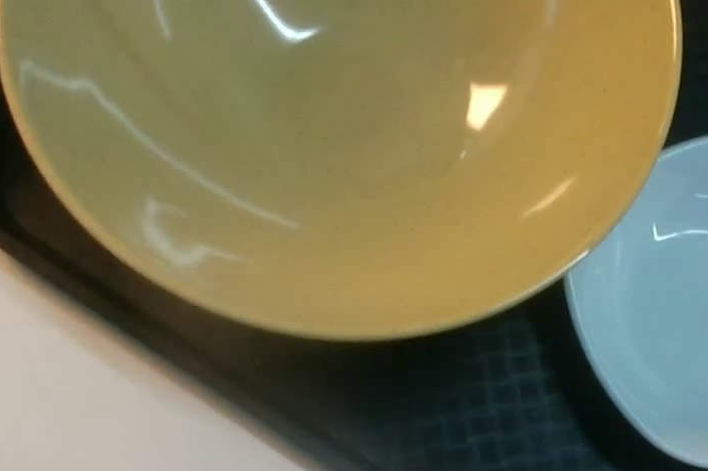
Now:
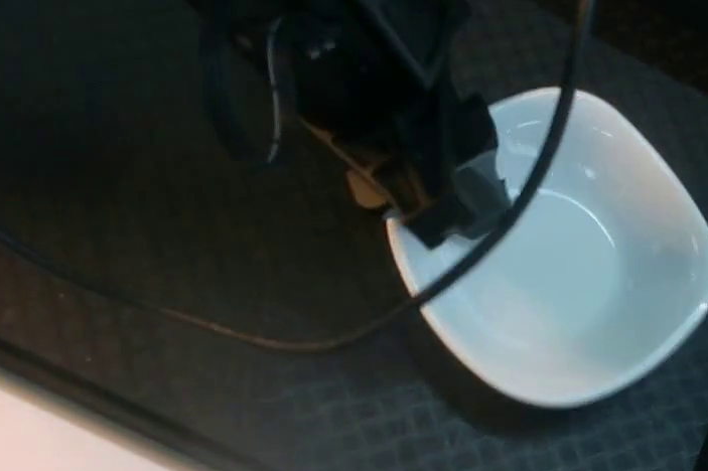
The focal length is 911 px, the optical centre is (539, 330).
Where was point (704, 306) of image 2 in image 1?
out of view
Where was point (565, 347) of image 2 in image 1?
out of view
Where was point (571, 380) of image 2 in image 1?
out of view
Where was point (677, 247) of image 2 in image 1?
out of view
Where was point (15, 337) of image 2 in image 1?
[188, 330]
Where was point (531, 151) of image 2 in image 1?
out of view
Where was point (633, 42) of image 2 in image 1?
out of view
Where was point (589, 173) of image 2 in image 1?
out of view
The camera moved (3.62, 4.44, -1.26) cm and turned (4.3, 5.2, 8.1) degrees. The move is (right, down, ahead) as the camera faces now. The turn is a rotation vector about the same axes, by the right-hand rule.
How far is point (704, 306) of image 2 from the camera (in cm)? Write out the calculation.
Match in image 1: out of view, so can't triangulate
Depth ~ 39.1 cm
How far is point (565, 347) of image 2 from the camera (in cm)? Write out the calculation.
Match in image 1: out of view, so can't triangulate
Depth ~ 39.7 cm
